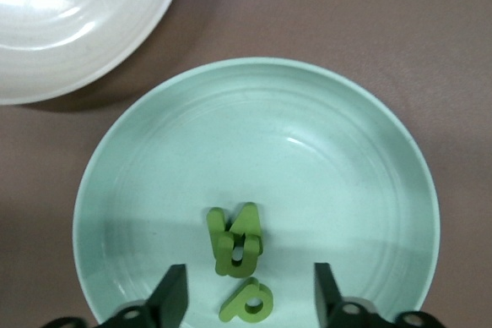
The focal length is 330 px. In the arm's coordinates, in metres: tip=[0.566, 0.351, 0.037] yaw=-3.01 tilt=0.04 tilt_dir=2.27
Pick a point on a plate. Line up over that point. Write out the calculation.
Plate: pixel (337, 165)
Going straight down, the gripper lands at: (251, 256)
Error right in the picture ≈ 0.052 m
Error up in the picture ≈ 0.049 m
Picture right, in the arm's axes = (cos(yaw), sin(yaw)) = (cos(-3.01), sin(-3.01)) = (-0.991, -0.131)
Picture up, in the arm's axes = (-sin(yaw), cos(yaw)) = (0.131, -0.991)
Move = error right · picture right + error up · picture up = 0.052 · (-0.991, -0.131) + 0.049 · (0.131, -0.991) = (-0.045, -0.055) m
Goal = tip + move = (0.566, 0.351) + (-0.045, -0.055) = (0.521, 0.296) m
Length of the move = √((-0.045)² + (-0.055)²) = 0.071 m
Lined up to begin with (within 0.02 m)? 0.071 ≥ 0.02, so no
